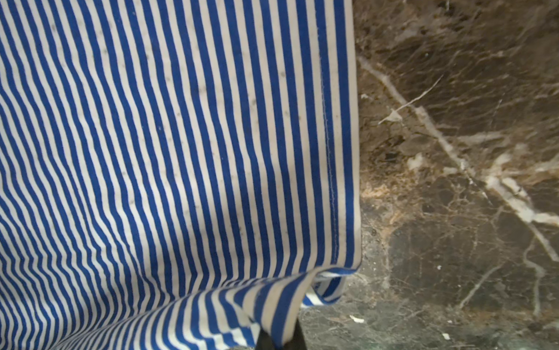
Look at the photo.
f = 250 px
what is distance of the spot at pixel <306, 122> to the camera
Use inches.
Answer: 5.4 inches
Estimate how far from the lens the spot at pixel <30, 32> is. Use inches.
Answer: 6.0 inches
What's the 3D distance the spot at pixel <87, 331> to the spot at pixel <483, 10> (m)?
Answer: 0.327 meters
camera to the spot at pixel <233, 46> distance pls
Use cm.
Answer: 13.5 centimeters
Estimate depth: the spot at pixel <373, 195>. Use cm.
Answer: 14.3 centimeters
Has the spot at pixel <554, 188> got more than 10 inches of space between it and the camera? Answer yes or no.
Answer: No
